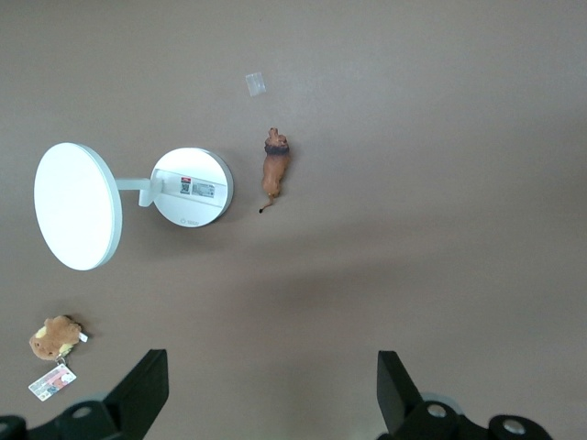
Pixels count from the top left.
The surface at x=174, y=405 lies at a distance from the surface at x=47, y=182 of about four hundred seventy-seven millimetres.
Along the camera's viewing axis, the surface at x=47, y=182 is three hundred thirty-four millimetres out.
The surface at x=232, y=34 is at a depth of five hundred six millimetres.
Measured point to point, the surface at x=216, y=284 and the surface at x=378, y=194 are two hundred ninety-seven millimetres apart.
